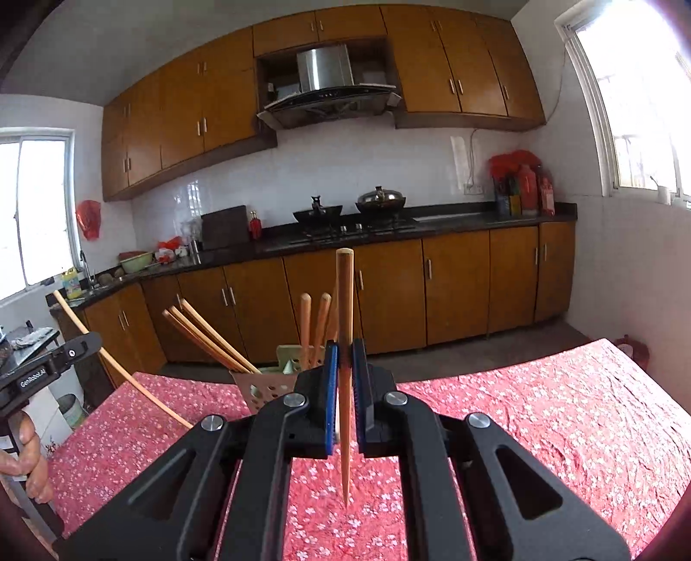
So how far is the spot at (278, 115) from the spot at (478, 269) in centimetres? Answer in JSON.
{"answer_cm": 158}
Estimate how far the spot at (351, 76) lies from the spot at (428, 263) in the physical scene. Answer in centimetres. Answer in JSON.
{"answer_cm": 132}
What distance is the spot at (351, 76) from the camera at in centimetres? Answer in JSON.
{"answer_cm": 138}
